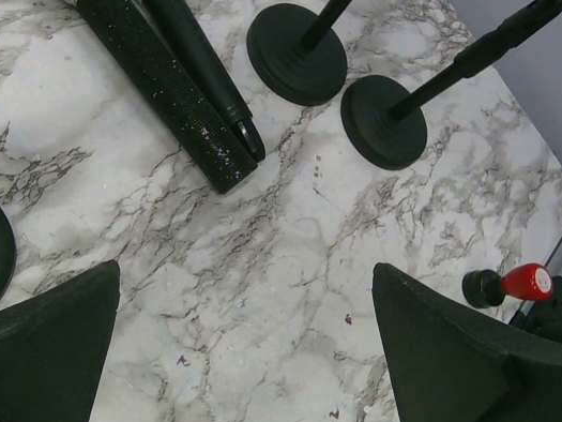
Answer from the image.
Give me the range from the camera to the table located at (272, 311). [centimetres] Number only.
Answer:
34.5
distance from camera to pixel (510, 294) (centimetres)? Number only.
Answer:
42.1
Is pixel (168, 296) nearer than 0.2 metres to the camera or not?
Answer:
Nope
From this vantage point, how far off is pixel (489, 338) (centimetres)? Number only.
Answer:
8.1
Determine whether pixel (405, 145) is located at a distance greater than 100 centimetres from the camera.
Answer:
Nope
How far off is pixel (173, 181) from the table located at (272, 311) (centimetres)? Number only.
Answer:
13.3
